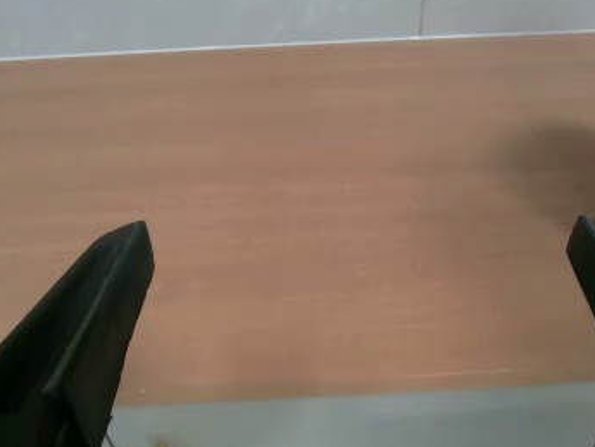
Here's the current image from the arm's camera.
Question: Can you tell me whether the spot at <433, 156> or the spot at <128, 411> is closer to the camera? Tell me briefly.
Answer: The spot at <128, 411>, by the look of it.

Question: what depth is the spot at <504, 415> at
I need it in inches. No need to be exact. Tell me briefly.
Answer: Looks like 15 inches.

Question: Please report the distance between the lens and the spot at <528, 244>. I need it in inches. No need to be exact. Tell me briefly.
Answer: 18 inches, roughly.

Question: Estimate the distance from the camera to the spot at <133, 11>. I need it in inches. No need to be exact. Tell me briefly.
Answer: 31 inches.

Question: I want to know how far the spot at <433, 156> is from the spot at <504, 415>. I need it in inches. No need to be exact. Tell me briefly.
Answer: roughly 10 inches

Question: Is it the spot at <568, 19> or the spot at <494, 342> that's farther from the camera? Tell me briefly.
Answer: The spot at <568, 19>, I'd say.

